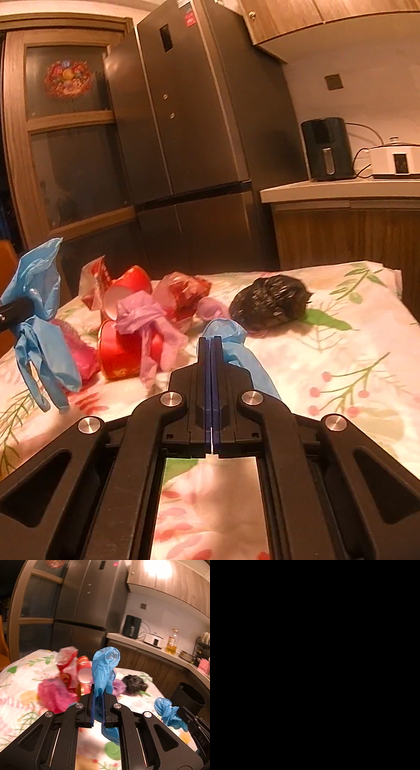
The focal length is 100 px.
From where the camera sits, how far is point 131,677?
0.38 m

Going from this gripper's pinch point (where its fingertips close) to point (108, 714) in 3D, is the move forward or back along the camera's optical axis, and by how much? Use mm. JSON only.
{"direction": "back", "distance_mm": 60}

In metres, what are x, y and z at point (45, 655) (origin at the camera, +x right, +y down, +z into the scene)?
(-0.341, -0.056, 0.484)

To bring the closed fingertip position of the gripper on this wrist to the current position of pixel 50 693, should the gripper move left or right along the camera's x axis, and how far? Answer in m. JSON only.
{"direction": "left", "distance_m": 0.120}

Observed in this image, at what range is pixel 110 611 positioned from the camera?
2.827 ft

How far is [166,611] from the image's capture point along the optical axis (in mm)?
1114

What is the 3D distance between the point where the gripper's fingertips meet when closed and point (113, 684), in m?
0.22

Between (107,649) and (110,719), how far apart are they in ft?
0.31

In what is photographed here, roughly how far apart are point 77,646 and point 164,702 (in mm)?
984

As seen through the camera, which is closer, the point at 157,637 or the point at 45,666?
the point at 45,666

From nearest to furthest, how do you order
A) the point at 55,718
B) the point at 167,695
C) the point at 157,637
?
the point at 55,718
the point at 167,695
the point at 157,637

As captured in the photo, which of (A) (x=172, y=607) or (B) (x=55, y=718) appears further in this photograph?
(A) (x=172, y=607)

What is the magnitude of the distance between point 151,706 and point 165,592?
1.26 m

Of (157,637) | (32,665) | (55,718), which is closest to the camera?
(55,718)

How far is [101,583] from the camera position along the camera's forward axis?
0.72 meters

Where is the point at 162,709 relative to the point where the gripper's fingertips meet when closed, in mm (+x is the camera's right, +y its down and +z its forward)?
(140, 68, 44)

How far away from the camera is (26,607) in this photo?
65.2 cm

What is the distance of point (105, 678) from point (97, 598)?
0.95 m

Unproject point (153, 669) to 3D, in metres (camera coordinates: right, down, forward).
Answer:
(0.507, 0.048, 0.938)

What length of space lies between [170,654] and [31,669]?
4.063 feet

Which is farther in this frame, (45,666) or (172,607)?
(172,607)

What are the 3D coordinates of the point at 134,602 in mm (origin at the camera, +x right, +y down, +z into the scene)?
(481, -958, 1252)

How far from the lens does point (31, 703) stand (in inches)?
7.51

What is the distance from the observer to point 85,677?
26.7 cm

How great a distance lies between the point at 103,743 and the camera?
0.17 m

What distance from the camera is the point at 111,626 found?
1.04m

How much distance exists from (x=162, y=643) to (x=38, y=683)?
129.9 cm
